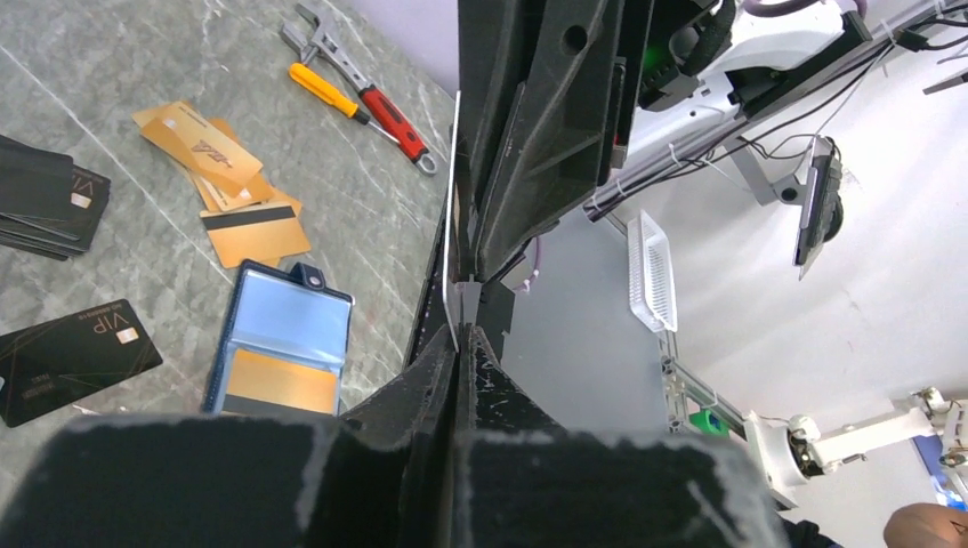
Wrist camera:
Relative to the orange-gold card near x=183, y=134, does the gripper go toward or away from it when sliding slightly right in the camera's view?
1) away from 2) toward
1

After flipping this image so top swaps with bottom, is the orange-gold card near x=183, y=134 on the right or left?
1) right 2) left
2

